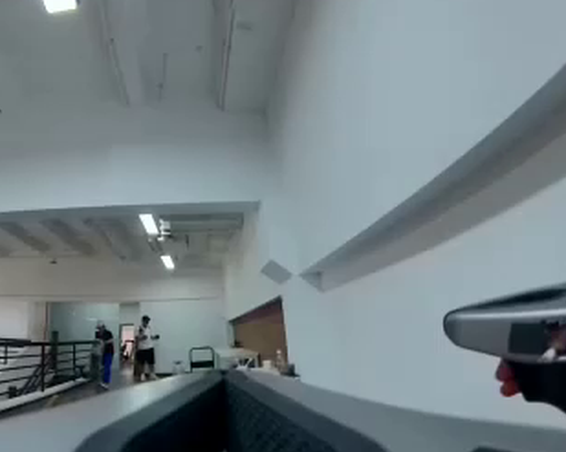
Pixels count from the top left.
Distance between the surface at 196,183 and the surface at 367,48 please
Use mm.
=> Looks like 1577 millimetres.
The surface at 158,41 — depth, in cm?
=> The surface at 158,41 sits about 188.1 centimetres away.
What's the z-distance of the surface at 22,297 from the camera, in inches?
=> It's roughly 191.3 inches from the lens.
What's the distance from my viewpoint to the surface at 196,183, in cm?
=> About 216.4 centimetres.
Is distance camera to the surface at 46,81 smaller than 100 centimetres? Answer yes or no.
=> No
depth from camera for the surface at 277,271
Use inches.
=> Approximately 83.6 inches.
